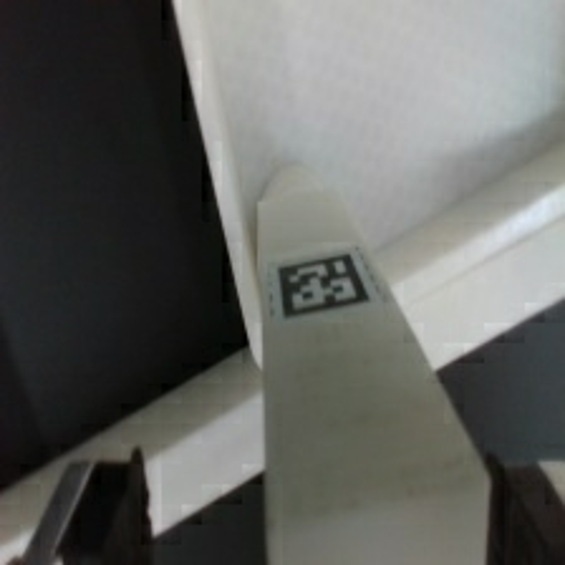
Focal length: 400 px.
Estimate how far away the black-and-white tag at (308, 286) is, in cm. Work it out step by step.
Actual span ≈ 1.9 cm
Endpoints: (281, 292), (358, 276)
Span in pixels = √((358 − 281)² + (292 − 276)²) = 79 px
Depth = focal length × actual span / span in pixels = 400 × 1.9 / 79 = 9.6 cm
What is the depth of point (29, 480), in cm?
19.2
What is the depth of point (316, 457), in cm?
6.1
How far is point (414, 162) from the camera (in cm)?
17.9
